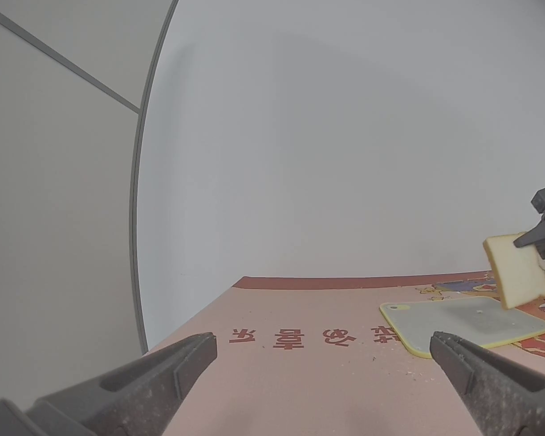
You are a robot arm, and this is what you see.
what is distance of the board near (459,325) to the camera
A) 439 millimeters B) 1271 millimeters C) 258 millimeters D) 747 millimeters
C)
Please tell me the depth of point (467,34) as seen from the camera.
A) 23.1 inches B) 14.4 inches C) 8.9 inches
A)
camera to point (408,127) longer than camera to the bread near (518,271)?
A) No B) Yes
B)
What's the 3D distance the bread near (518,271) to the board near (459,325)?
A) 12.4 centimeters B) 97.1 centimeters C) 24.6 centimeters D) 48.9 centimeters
A)
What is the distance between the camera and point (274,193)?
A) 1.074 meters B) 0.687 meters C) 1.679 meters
B)
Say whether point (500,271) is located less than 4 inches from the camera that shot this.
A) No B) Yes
A)
